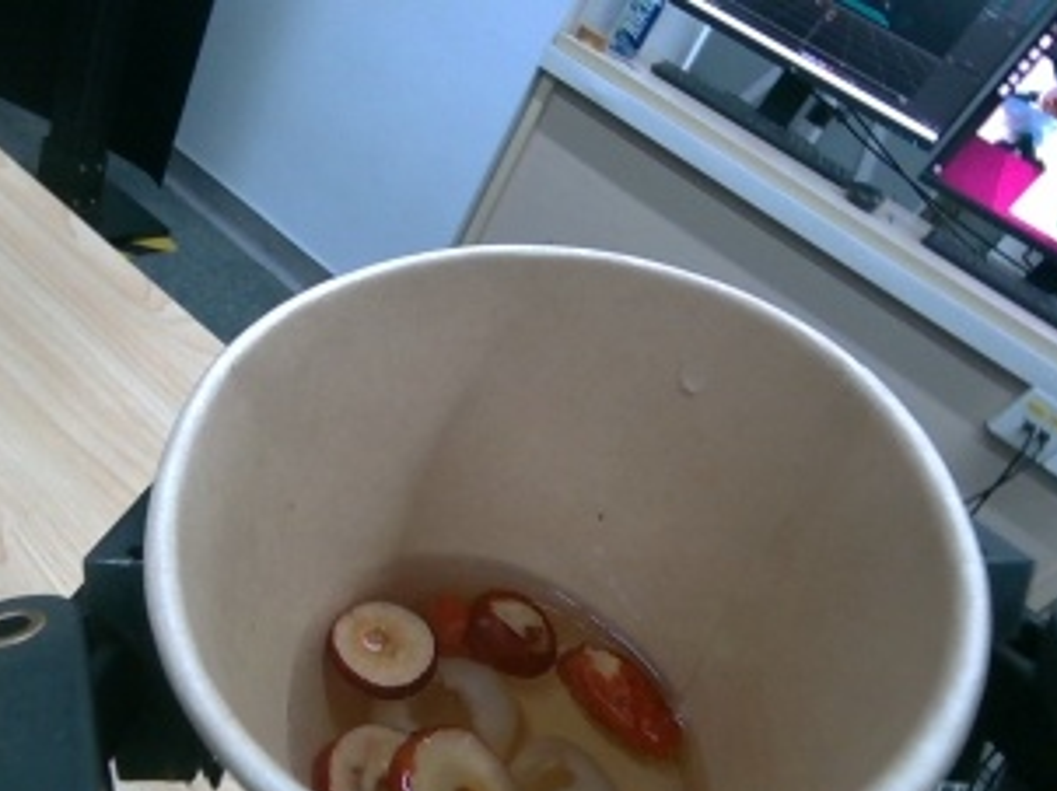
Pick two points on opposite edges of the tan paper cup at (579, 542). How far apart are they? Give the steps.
True size ≈ 7.4 cm
Edges: (148, 542), (971, 542)
Apparent size = 971 - 148 = 823 px
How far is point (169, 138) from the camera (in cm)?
151.8
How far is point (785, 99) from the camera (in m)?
1.591
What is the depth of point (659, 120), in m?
1.225
